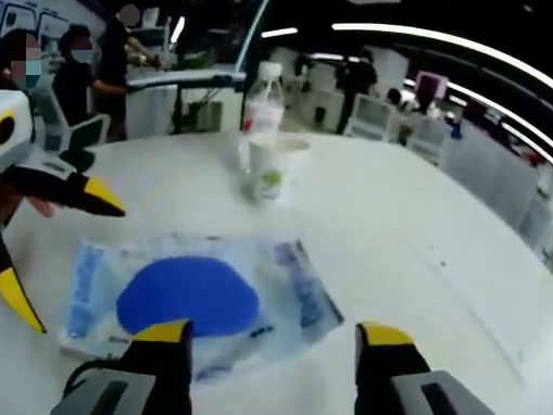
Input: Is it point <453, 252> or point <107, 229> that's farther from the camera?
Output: Point <453, 252>.
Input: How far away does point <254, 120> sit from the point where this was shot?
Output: 312 mm.
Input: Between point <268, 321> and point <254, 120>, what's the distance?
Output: 262 mm.
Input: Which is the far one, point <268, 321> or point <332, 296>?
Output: Point <332, 296>.
